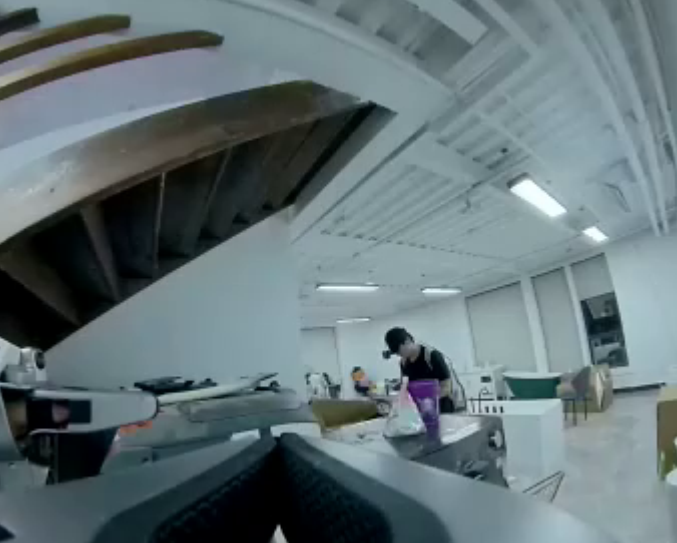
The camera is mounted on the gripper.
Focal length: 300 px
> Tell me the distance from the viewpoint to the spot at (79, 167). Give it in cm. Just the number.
59.3
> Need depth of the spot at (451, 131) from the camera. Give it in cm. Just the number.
206.1
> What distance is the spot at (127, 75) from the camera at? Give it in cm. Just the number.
75.6
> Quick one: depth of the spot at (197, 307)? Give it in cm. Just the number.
179.8
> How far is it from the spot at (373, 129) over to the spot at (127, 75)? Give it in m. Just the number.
1.276
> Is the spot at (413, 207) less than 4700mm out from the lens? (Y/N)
Y
